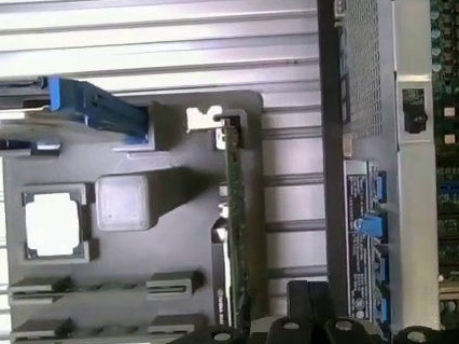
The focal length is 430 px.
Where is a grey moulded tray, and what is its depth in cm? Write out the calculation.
Location: (163, 277)
Endpoints: (7, 225), (263, 213)
Size in pixels = sqrt((263 - 7)**2 + (225 - 213)**2) = 256 px
Real size ~ 21.5 cm
Depth = focal length * real size / size in pixels = 430 * 21.5 / 256 = 36.1 cm
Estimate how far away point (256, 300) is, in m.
0.355
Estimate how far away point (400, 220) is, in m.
0.191
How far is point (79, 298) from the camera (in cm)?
35.2
